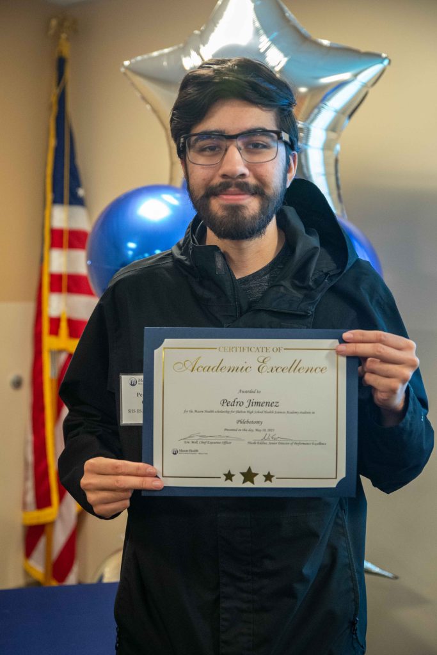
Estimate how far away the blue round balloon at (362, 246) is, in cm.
185.4
